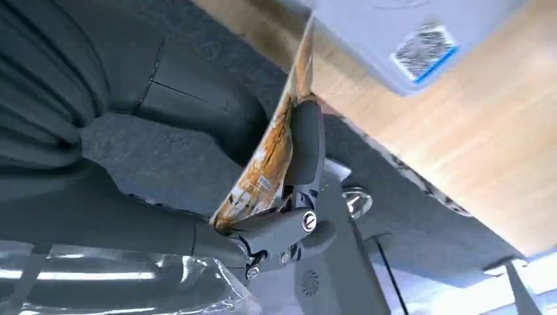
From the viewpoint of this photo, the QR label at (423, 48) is 12 centimeters away.
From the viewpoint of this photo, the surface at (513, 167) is 26 centimeters away.
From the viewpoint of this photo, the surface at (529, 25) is 16 centimeters away.
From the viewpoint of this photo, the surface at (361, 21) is 11 centimeters away.
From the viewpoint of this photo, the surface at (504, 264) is 304 centimeters away.
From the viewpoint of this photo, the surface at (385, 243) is 217 centimeters away.
